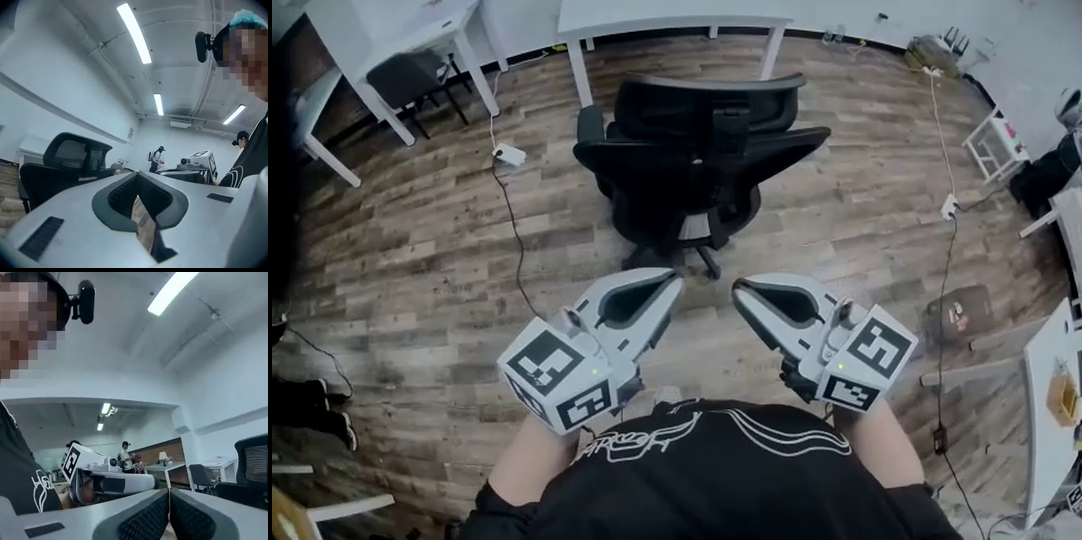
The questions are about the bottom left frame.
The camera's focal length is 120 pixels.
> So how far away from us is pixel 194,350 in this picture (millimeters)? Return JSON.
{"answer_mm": 2258}
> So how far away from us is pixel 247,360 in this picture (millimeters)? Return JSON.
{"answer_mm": 1305}
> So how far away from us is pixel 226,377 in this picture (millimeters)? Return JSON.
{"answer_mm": 1652}
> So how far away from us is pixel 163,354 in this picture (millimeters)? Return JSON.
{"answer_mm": 2668}
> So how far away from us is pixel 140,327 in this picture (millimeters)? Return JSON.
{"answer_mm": 2035}
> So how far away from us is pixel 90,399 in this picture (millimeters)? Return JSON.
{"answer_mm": 2098}
